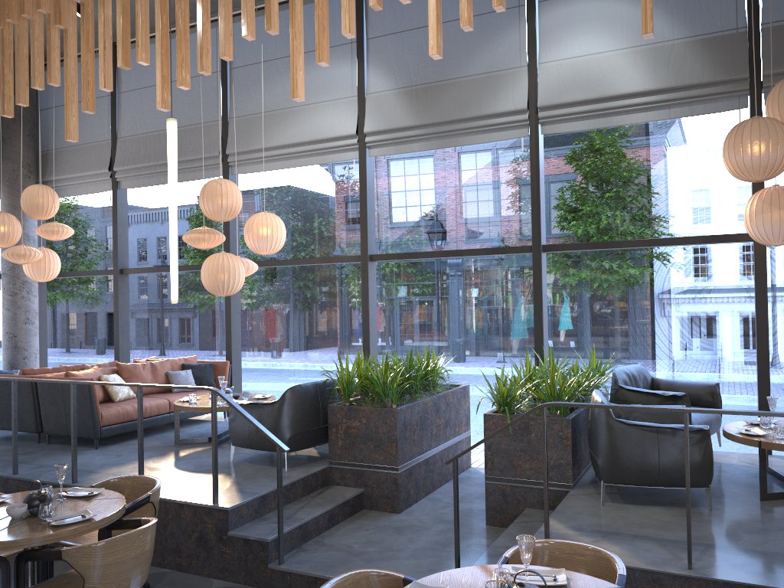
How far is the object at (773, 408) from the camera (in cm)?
530.1
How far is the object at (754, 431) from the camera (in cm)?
501.5
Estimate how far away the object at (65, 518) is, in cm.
395.3
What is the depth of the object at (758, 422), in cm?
542.7
